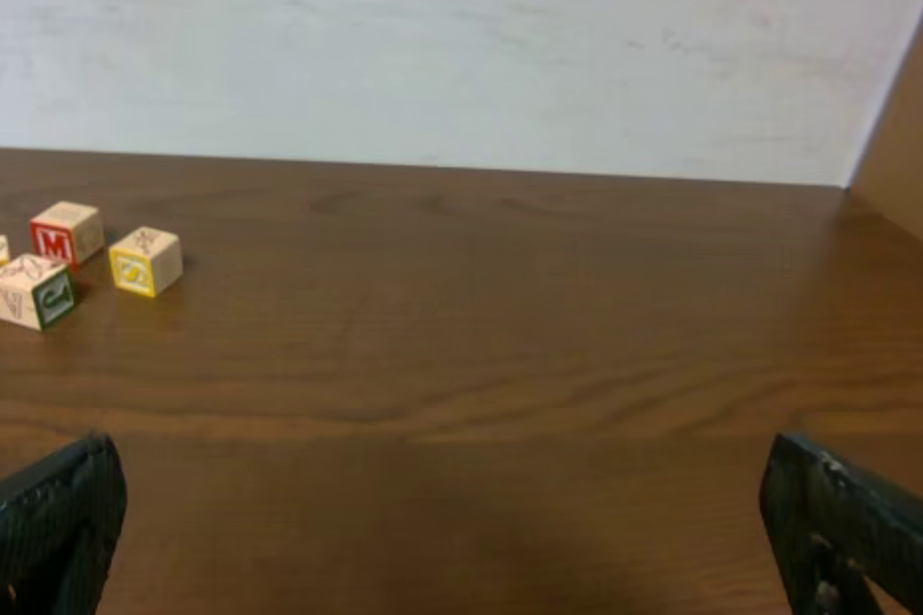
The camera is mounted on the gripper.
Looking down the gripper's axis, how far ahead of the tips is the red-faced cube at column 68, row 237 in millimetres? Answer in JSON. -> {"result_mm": 307}
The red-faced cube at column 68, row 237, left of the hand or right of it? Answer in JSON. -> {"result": "left"}
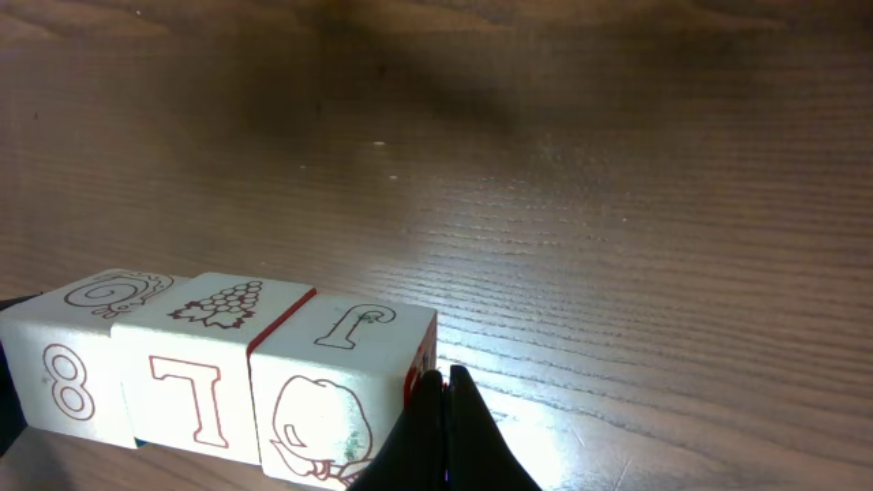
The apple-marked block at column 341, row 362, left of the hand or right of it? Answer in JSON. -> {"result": "left"}
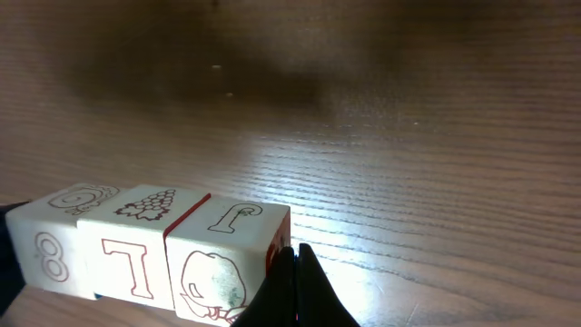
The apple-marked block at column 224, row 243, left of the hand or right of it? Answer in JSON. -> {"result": "left"}
